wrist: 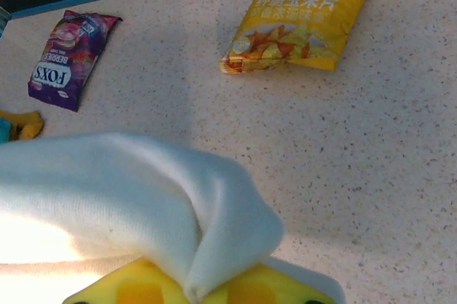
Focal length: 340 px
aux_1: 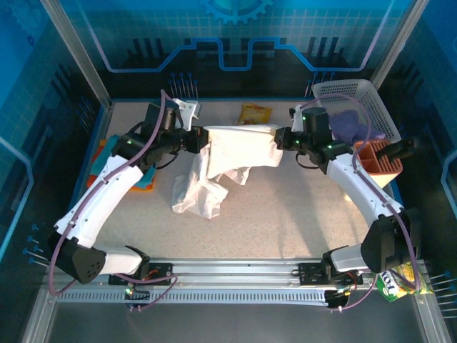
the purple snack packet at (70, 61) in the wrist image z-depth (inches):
19.8
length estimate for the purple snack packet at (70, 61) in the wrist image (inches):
6.2
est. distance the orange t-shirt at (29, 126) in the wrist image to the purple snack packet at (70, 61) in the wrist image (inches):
4.5
